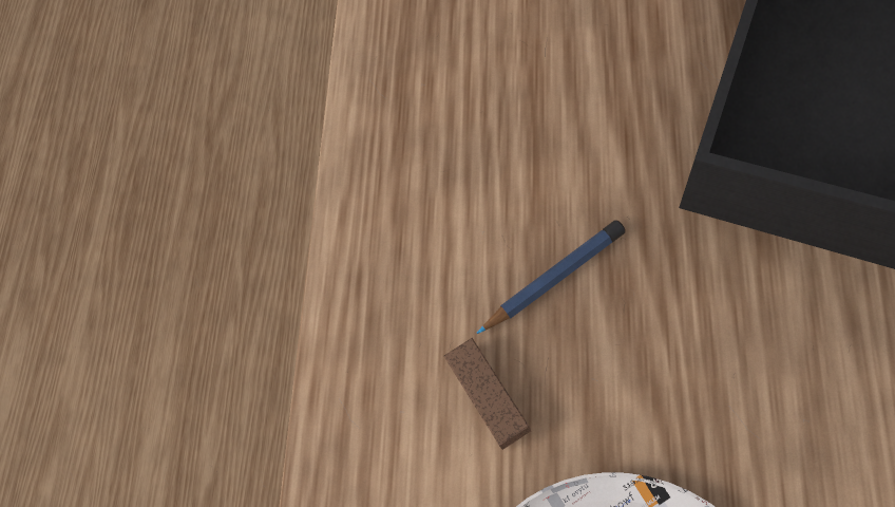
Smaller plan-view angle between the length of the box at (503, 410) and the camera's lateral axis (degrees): 59
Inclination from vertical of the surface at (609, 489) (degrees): 60
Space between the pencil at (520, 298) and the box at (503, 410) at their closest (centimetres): 0.6
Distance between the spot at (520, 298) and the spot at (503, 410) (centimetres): 7.0
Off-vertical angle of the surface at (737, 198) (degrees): 0
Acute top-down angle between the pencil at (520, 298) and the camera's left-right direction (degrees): 36
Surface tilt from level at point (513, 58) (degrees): 0
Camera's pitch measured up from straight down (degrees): 22
